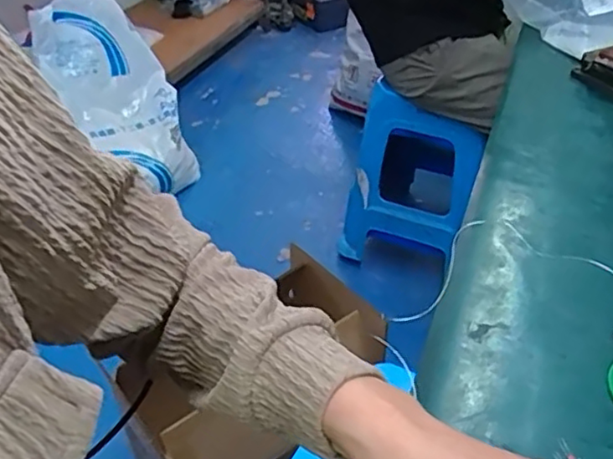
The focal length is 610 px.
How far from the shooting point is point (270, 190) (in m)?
2.020

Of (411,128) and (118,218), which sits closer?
(118,218)

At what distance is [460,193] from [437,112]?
0.664 ft

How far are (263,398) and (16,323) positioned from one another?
13.0 cm

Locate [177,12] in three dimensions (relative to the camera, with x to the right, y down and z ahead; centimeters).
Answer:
(-55.4, -95.0, 276.7)

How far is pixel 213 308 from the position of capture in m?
0.356

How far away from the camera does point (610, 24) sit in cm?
97.7

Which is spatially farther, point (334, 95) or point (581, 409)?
point (334, 95)

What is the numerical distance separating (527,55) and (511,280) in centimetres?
57.3

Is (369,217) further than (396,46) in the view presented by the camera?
Yes

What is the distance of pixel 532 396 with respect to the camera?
0.428 m

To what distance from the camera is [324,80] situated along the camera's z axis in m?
2.476

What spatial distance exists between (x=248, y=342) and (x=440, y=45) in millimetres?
1069

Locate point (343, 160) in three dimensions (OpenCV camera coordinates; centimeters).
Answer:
(12.8, -23.0, 205.9)

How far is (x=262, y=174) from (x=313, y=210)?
0.268 meters

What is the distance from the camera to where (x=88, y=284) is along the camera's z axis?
0.300m

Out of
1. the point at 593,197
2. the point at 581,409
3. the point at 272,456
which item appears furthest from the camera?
the point at 272,456

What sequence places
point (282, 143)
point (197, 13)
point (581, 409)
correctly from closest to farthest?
point (581, 409)
point (282, 143)
point (197, 13)

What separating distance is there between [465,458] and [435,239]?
1256 millimetres

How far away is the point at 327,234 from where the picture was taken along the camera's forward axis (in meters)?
1.840

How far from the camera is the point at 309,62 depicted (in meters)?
2.667

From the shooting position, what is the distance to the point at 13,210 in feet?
0.777

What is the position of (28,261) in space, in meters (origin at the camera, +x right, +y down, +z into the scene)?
(-0.106, 0.012, 0.255)
